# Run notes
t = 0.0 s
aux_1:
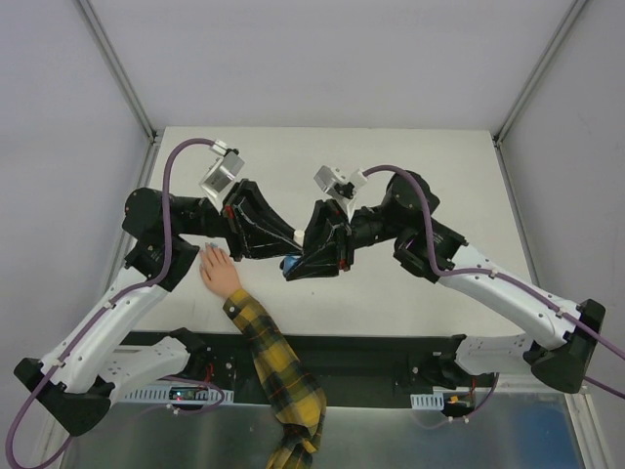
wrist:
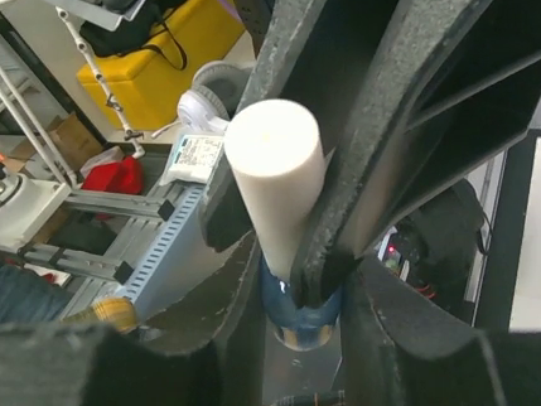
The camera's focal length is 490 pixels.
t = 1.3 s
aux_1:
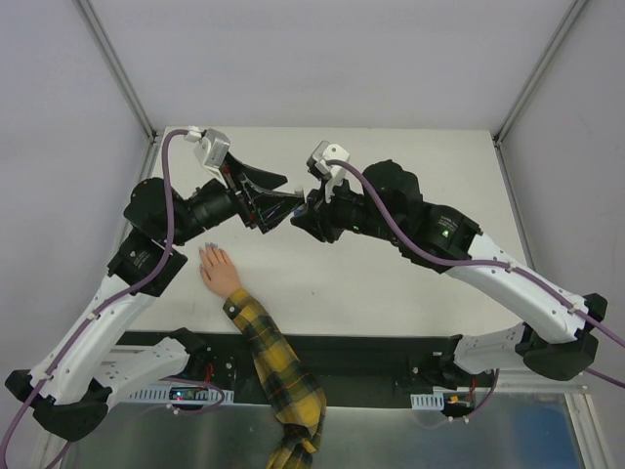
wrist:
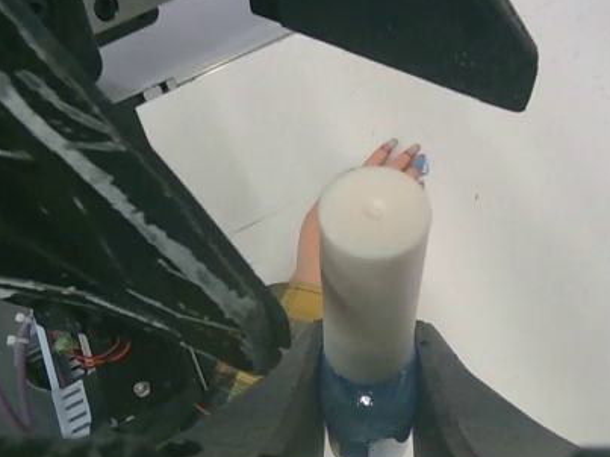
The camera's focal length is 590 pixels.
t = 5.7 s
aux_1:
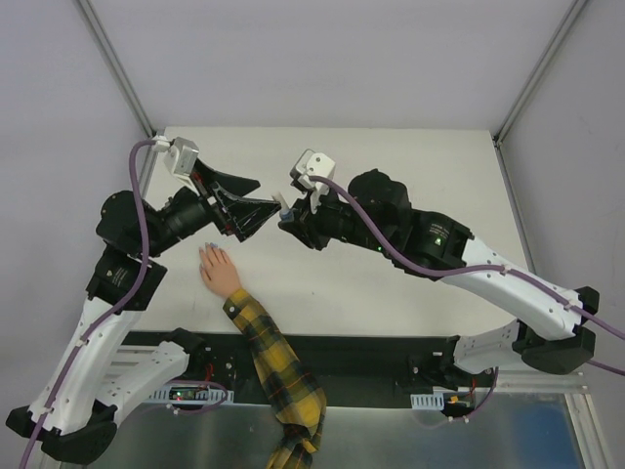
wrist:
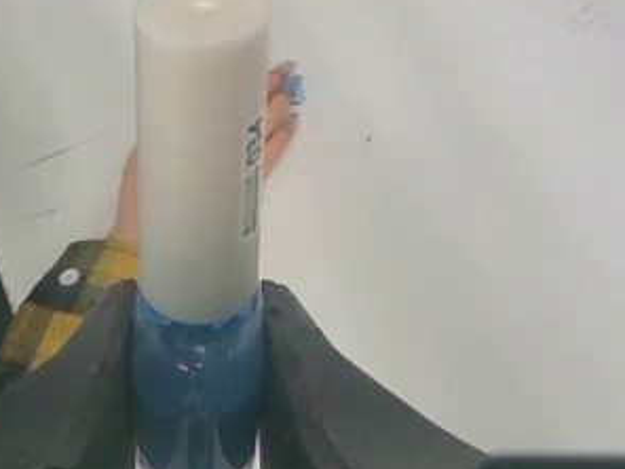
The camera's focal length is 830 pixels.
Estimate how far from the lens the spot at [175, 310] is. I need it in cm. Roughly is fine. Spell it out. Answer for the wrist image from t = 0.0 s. Nine centimetres
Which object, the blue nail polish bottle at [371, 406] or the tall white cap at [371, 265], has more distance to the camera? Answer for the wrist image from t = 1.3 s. The blue nail polish bottle
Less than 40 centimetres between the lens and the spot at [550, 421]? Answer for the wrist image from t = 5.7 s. Nope
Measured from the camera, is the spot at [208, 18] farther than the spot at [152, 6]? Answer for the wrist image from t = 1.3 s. Yep
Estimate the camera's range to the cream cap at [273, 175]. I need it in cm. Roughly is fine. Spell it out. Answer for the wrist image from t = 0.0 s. Seven centimetres
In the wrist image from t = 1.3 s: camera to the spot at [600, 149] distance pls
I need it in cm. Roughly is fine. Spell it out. Fifty-six centimetres
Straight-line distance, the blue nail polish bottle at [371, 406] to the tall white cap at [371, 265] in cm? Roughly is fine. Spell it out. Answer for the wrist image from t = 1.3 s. Four centimetres
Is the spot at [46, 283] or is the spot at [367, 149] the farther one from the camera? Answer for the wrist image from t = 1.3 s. The spot at [367, 149]
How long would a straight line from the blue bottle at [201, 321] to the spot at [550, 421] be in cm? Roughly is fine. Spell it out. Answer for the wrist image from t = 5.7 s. Forty-five centimetres
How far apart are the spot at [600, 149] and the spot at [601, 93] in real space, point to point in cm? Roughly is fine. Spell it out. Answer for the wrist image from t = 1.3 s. Seven centimetres
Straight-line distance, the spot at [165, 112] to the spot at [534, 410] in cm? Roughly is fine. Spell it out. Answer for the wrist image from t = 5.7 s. Forty-seven centimetres
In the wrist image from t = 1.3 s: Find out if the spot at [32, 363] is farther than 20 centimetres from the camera Yep
